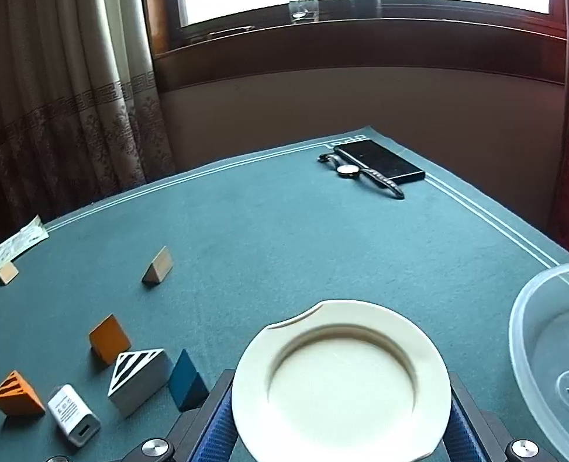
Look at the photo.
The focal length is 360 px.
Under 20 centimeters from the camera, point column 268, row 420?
Yep
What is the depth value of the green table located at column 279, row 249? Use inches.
About 15.1 inches
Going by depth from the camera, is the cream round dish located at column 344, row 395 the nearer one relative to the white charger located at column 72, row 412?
Yep
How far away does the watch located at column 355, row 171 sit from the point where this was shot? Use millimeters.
About 505 millimeters
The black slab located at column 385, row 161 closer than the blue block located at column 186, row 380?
Nope
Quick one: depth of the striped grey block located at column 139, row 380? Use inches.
About 9.2 inches
